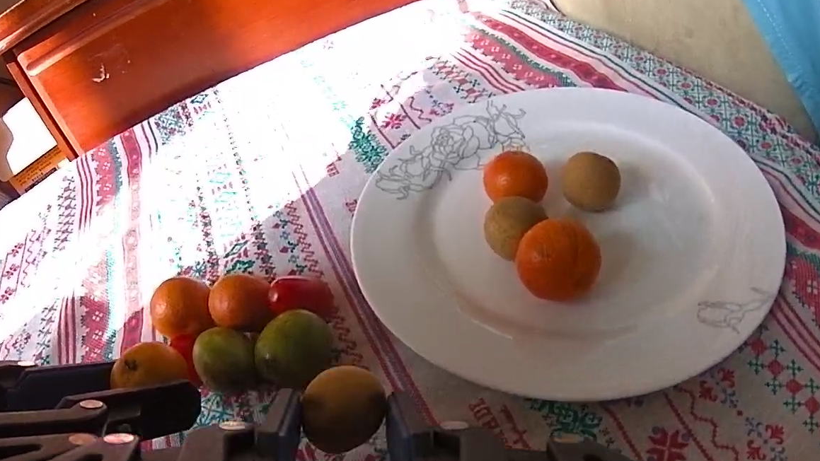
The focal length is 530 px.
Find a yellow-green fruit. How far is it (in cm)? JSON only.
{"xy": [344, 401], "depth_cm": 13.5}
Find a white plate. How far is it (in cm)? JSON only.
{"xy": [694, 245], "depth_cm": 18.6}
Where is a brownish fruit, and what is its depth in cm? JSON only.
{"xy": [592, 178], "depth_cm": 20.6}
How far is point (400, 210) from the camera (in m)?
0.25
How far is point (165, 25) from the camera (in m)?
0.38
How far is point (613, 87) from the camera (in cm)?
27.3
